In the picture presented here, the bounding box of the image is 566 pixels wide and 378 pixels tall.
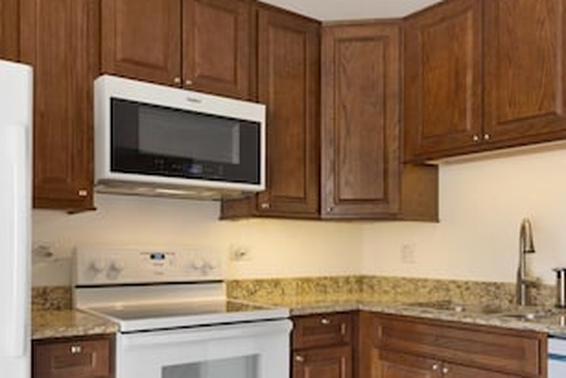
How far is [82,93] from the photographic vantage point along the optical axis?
2328 mm

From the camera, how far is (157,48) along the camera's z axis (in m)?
2.54

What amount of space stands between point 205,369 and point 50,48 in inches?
54.6

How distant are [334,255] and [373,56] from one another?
3.85 feet

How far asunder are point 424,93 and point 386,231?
93cm

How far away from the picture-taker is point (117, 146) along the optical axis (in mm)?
2283

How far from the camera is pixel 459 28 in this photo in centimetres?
274

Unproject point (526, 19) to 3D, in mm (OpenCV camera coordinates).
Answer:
(1025, -706, 2443)

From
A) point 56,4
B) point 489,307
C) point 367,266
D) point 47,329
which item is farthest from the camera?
point 367,266

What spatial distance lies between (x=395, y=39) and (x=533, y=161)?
37.4 inches

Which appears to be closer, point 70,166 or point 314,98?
point 70,166

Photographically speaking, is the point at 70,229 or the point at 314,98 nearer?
the point at 70,229

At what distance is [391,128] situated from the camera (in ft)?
10.0

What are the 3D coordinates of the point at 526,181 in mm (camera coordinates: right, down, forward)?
(1196, -31, 2790)

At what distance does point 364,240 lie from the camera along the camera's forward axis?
3596 mm

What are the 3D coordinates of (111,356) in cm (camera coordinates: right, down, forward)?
(-62, 62, 207)

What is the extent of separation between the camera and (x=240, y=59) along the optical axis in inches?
110

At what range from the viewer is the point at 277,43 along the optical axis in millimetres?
2943

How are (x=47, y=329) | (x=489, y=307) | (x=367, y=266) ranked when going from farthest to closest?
1. (x=367, y=266)
2. (x=489, y=307)
3. (x=47, y=329)

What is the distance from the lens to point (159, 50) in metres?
2.54

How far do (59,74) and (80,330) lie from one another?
0.99 meters

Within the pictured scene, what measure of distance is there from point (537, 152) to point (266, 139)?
4.26ft

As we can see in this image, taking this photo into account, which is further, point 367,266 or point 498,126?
point 367,266
